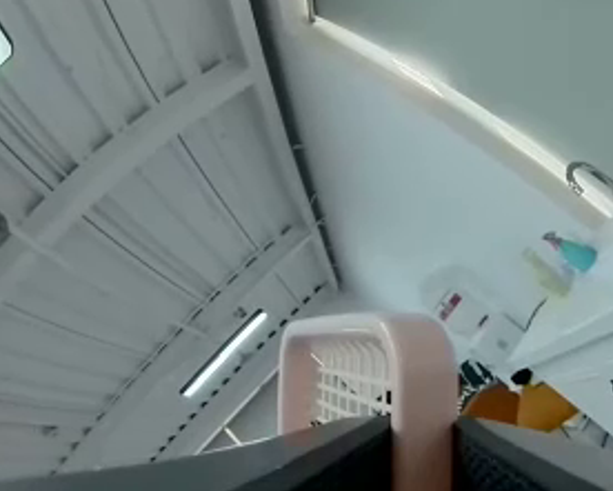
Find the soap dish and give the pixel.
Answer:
(363, 387)

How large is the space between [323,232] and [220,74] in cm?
225.7

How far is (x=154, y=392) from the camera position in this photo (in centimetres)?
337.6

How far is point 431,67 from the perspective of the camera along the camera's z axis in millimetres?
1250

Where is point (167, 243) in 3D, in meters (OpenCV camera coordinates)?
(-1.033, -0.020, 2.582)

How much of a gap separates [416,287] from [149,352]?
2.56 m

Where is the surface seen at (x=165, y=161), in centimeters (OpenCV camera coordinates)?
(-89.1, -51.4, 214.2)

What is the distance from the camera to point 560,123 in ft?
2.92

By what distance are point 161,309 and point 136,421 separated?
1.73m

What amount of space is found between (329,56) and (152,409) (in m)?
4.04

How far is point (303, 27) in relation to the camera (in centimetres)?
165.6

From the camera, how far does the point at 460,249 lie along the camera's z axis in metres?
1.70

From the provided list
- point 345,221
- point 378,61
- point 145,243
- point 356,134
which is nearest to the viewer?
point 378,61

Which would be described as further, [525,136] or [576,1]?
[525,136]

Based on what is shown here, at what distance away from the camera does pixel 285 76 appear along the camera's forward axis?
82.07 inches

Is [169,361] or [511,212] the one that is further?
[169,361]

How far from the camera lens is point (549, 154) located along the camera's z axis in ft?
3.29

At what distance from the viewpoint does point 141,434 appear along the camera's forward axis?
3885mm
